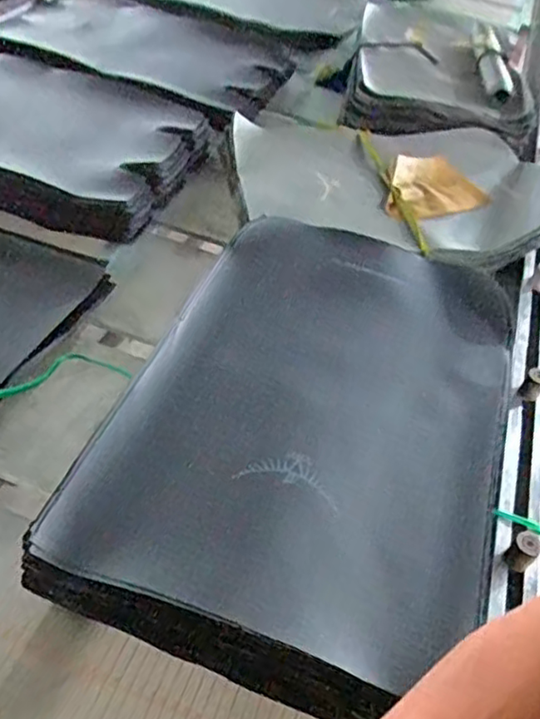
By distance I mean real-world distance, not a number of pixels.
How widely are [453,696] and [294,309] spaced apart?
416 mm

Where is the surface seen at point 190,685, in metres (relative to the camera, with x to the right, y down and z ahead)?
(-0.061, 0.250, 0.474)

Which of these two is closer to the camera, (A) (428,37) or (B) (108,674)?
(B) (108,674)

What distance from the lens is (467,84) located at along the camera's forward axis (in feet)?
4.234

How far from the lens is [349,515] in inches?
19.59

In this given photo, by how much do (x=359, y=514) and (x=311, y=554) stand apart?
0.054 meters

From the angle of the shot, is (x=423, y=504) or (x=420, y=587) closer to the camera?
(x=420, y=587)

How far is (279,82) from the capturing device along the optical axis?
1.266 m

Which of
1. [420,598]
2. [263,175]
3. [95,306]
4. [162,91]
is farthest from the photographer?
[162,91]

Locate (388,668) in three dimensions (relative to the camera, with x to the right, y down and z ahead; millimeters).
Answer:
(80, 209, 415)

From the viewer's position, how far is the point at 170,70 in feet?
3.618

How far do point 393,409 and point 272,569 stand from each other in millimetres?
204

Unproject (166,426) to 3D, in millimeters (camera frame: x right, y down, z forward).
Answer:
(-87, 57, 528)

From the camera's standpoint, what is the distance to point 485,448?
54.6 centimetres

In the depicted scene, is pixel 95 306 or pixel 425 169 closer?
pixel 95 306

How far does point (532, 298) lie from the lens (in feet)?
2.716

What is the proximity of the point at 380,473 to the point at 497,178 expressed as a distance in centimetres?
74.0

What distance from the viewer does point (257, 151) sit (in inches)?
36.73

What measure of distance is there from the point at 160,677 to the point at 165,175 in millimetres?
662

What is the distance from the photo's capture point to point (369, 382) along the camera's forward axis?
60.3cm

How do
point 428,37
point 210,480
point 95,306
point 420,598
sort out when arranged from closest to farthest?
point 420,598 → point 210,480 → point 95,306 → point 428,37

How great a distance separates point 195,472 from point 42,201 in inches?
20.09

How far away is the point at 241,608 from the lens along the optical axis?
0.431m
